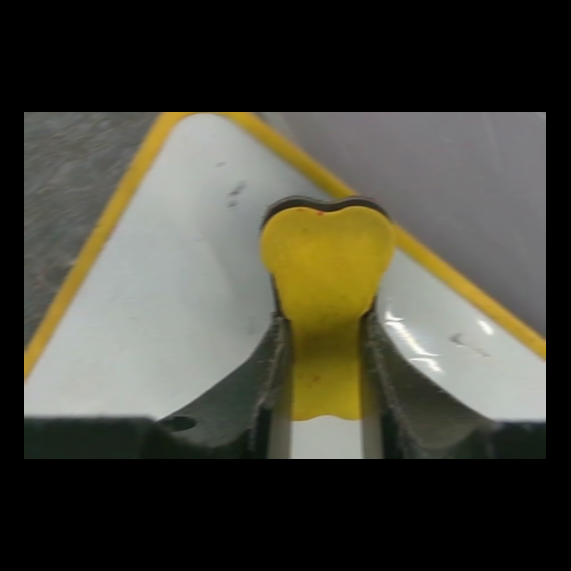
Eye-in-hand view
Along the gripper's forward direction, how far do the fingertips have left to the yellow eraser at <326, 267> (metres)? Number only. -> 0.007
